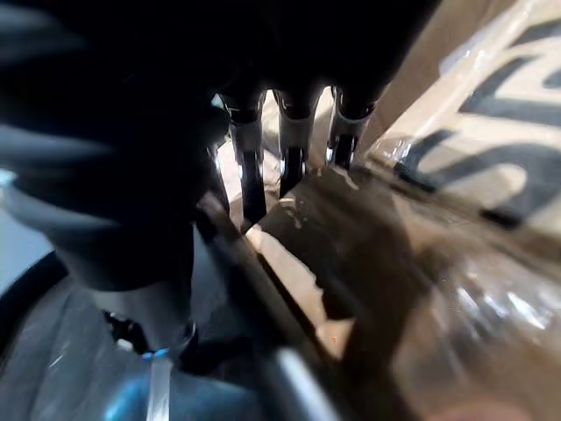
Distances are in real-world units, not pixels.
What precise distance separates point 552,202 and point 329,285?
0.285ft

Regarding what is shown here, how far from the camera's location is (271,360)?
0.270 feet

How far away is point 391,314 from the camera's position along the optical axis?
110 millimetres

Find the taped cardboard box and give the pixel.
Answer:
[516,78]

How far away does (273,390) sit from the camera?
0.254 feet

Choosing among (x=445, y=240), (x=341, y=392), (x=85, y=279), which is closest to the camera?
(x=85, y=279)

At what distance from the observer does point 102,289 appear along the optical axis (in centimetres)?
6.4

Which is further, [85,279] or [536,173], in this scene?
[536,173]

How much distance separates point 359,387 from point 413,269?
52 mm

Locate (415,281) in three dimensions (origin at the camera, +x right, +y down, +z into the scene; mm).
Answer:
(60, 25, 111)

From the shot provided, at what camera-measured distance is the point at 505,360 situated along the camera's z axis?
0.089m

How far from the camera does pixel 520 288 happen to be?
98mm

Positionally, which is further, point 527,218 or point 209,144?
point 527,218

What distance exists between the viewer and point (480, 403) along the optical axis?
0.082 meters

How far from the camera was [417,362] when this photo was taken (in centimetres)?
9.8

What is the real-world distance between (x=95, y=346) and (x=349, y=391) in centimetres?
10.3

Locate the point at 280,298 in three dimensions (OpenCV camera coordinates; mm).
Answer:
(3, 30, 102)

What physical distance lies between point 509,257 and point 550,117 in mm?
59
